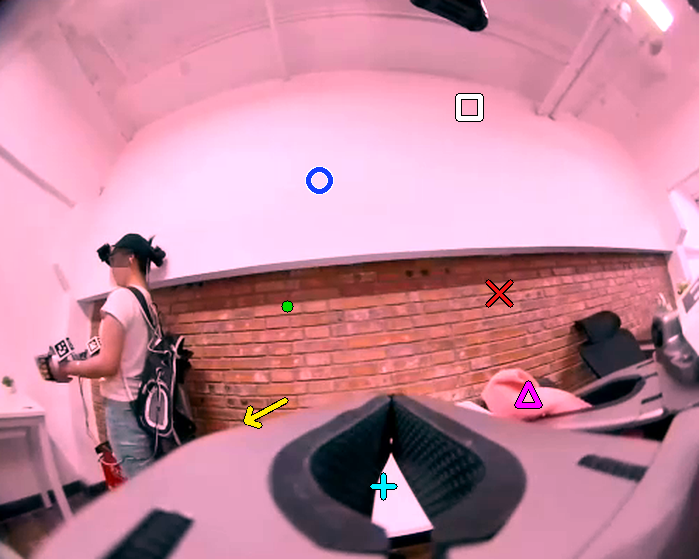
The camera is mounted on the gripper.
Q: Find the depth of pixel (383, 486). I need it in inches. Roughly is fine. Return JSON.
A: {"result_in": 13}
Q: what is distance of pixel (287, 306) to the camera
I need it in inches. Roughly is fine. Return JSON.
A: {"result_in": 38}
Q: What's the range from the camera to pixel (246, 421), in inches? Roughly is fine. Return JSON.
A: {"result_in": 32}
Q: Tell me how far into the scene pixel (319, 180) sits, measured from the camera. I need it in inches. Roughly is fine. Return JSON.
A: {"result_in": 39}
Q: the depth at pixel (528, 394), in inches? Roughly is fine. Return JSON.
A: {"result_in": 4}
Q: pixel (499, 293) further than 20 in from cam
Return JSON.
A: {"result": true}
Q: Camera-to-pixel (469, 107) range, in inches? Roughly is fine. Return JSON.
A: {"result_in": 44}
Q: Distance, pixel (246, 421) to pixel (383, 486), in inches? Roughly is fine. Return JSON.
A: {"result_in": 30}
